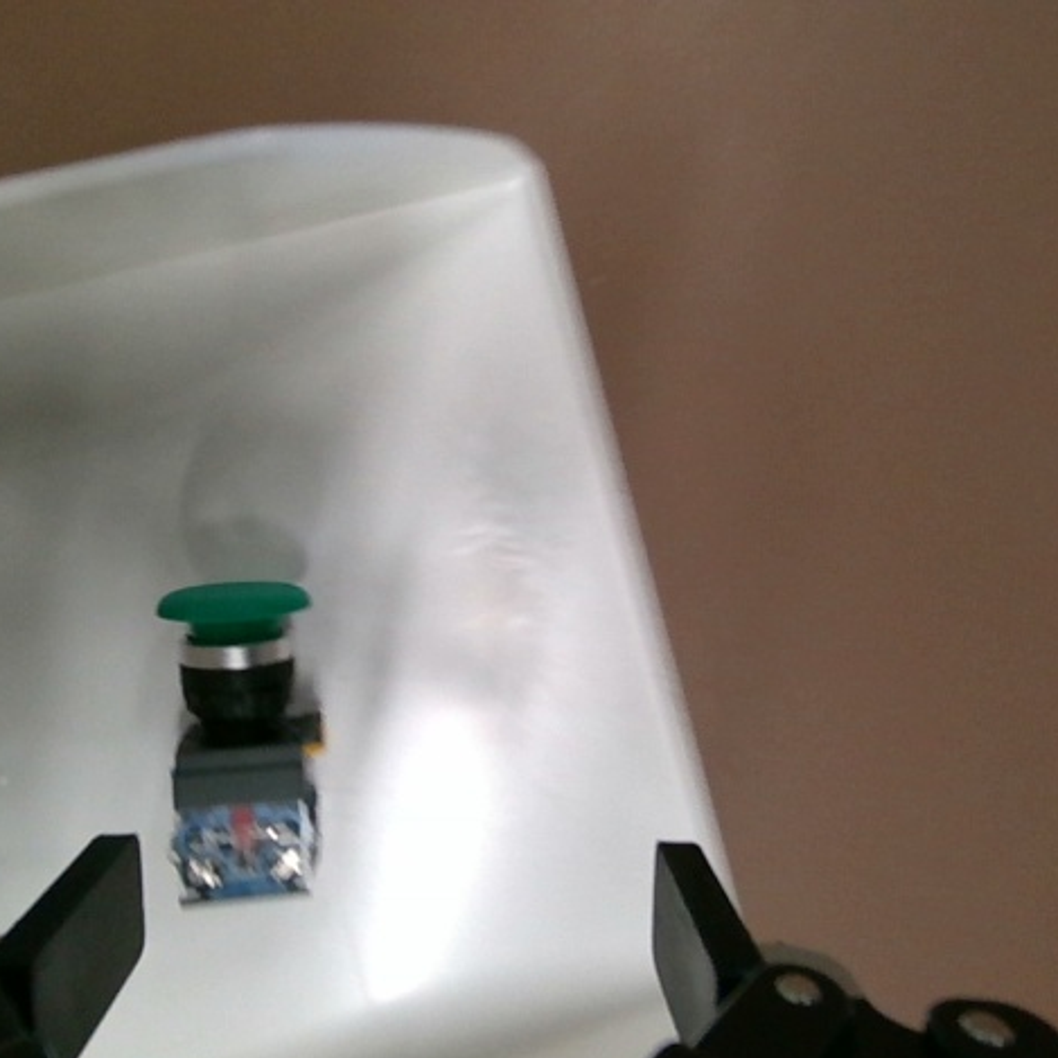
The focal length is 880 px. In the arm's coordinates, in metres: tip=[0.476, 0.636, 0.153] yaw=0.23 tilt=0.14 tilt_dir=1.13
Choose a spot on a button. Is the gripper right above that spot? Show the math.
Button: pixel (244, 734)
Going straight down, the gripper lands at: (396, 745)
Error right in the picture: about -0.040 m
Error up in the picture: about 0.010 m
Picture right, in the arm's axes = (cos(yaw), sin(yaw)) = (cos(0.23), sin(0.23)) = (0.974, 0.228)
Picture up, in the arm's axes = (-sin(yaw), cos(yaw)) = (-0.228, 0.974)
Move = error right * picture right + error up * picture up = -0.040 * (0.974, 0.228) + 0.010 * (-0.228, 0.974) = (-0.041, 0.001) m
Goal = tip + move = (0.476, 0.636) + (-0.041, 0.001) = (0.435, 0.637) m
Length of the move = sqrt((-0.041)^2 + 0.001^2) = 0.041 m
Lined up (within 0.02 m)? 0.041 >= 0.02, so no
